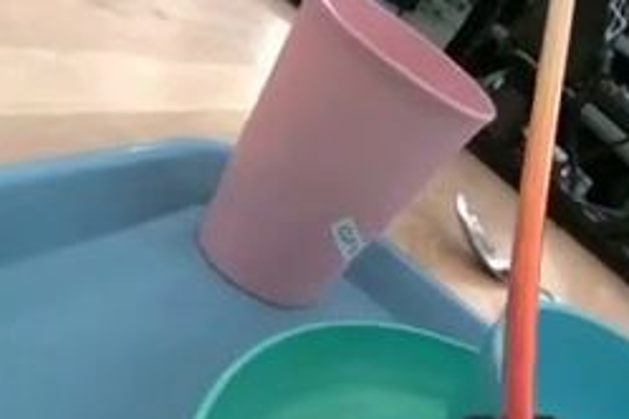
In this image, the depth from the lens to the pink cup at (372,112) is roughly 27 cm.
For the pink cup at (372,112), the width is 6 cm.
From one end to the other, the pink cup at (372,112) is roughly 12 cm.
